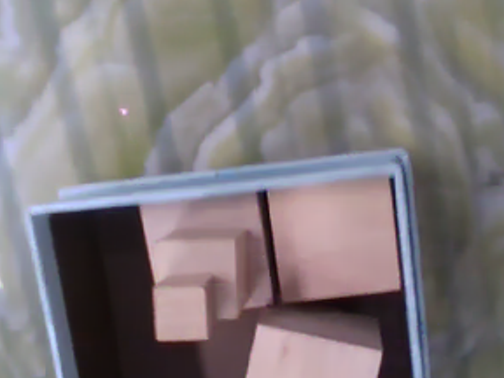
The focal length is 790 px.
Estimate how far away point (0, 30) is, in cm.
36.2
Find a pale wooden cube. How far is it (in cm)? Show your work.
Position in the image: (181, 293)
Opposite edges: (183, 277), (183, 340)
Size in pixels = 340 - 277 = 63 px
Actual size ≈ 2.2 cm
Depth = focal length × actual size / size in pixels = 790 × 2.2 / 63 = 27.6 cm
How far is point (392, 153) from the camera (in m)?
0.341
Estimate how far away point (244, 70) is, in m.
0.362
